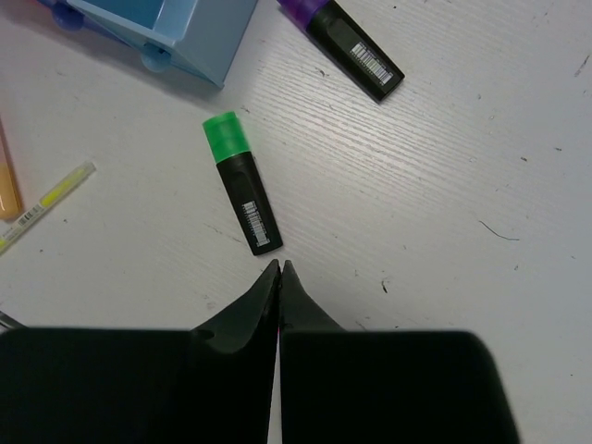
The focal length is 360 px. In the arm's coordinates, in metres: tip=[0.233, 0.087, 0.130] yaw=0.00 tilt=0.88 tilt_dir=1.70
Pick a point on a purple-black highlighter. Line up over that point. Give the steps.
Purple-black highlighter: pixel (344, 42)
Where the gripper would land: (313, 247)
Offset right in the image ≈ 0.022 m
Offset up in the image ≈ 0.141 m
Image right, in the arm's axes = (cos(yaw), sin(yaw)) = (cos(0.00), sin(0.00)) = (1.000, 0.000)
Image up, in the arm's axes = (-sin(yaw), cos(yaw)) = (0.000, 1.000)
Move = offset right × image right + offset up × image up = 0.022 × (1.000, 0.000) + 0.141 × (0.000, 1.000) = (0.022, 0.141) m
Target = tip + move = (0.233, 0.087) + (0.022, 0.141) = (0.255, 0.228) m
Distance to move = √(0.022² + 0.141²) = 0.143 m
Lined up before the move (within 0.02 m)? 0.143 ≥ 0.02, so no
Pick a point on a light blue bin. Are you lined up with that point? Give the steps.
Light blue bin: pixel (191, 36)
Where the gripper would land: (313, 247)
Offset right in the image ≈ -0.065 m
Offset up in the image ≈ 0.127 m
Image right, in the arm's axes = (cos(yaw), sin(yaw)) = (cos(0.00), sin(0.00)) = (1.000, 0.000)
Image up, in the arm's axes = (-sin(yaw), cos(yaw)) = (0.000, 1.000)
Move = offset right × image right + offset up × image up = -0.065 × (1.000, 0.000) + 0.127 × (0.000, 1.000) = (-0.065, 0.127) m
Target = tip + move = (0.233, 0.087) + (-0.065, 0.127) = (0.168, 0.214) m
Distance to move = √((-0.065)² + 0.127²) = 0.143 m
Lined up (within 0.02 m)? 0.143 ≥ 0.02, so no
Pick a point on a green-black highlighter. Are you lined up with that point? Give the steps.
Green-black highlighter: pixel (235, 162)
Where the gripper would land: (313, 247)
Offset right in the image ≈ -0.055 m
Offset up in the image ≈ 0.061 m
Image right, in the arm's axes = (cos(yaw), sin(yaw)) = (cos(0.00), sin(0.00)) = (1.000, 0.000)
Image up, in the arm's axes = (-sin(yaw), cos(yaw)) = (0.000, 1.000)
Move = offset right × image right + offset up × image up = -0.055 × (1.000, 0.000) + 0.061 × (0.000, 1.000) = (-0.055, 0.061) m
Target = tip + move = (0.233, 0.087) + (-0.055, 0.061) = (0.178, 0.148) m
Distance to move = √((-0.055)² + 0.061²) = 0.082 m
Lined up (within 0.02 m)? 0.082 ≥ 0.02, so no
